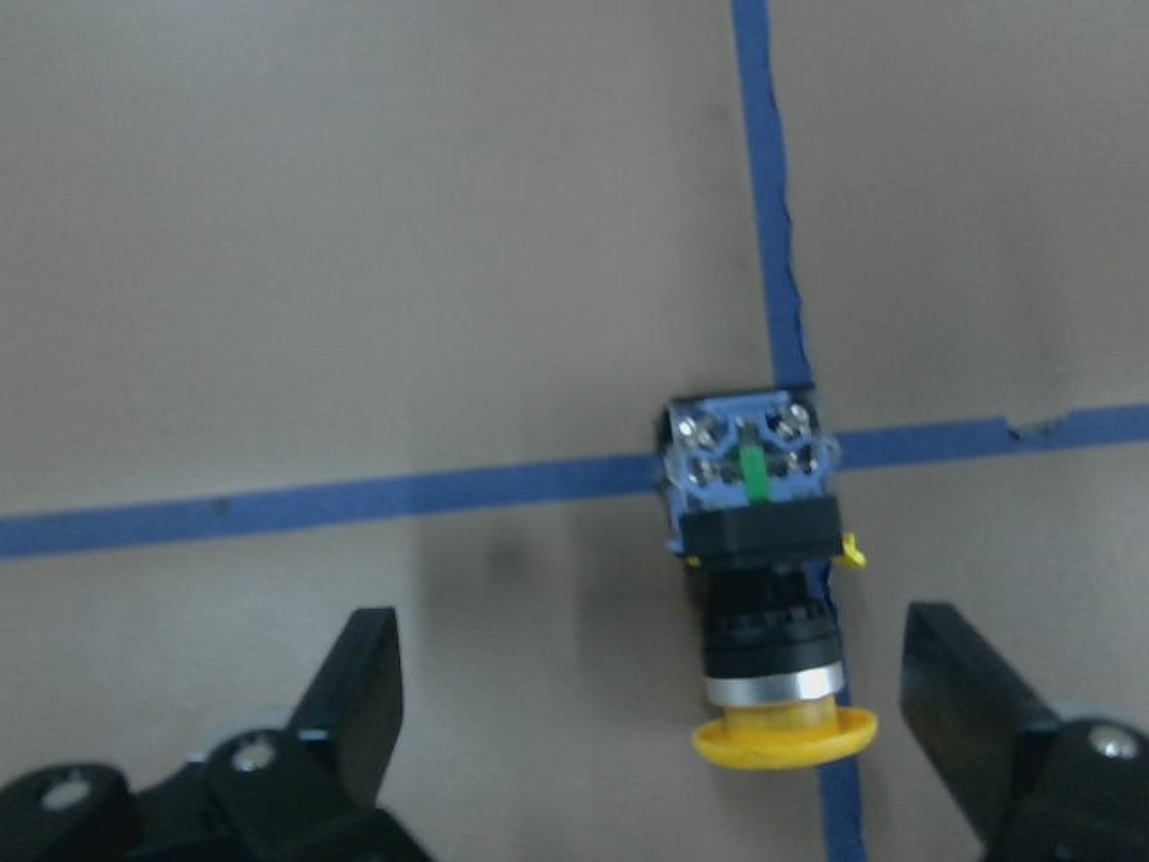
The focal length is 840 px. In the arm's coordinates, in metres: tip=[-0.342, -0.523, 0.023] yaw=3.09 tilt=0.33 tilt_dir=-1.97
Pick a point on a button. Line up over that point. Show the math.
Button: at (763, 573)
Where the gripper would land: (622, 607)
Gap right in the image ≈ 0.026 m
Gap up in the image ≈ 0.009 m
Image right, in the arm's axes = (cos(yaw), sin(yaw)) = (cos(3.09), sin(3.09)) = (-0.999, 0.052)
Image up, in the arm's axes = (-sin(yaw), cos(yaw)) = (-0.052, -0.999)
Move = gap right · image right + gap up · image up = 0.026 · (-0.999, 0.052) + 0.009 · (-0.052, -0.999) = (-0.026, -0.008) m
New position = tip + move = (-0.342, -0.523) + (-0.026, -0.008) = (-0.368, -0.531) m
Length of the move = √((-0.026)² + (-0.008)²) = 0.027 m
Lined up to begin with (within 0.02 m)? 0.027 ≥ 0.02, so no
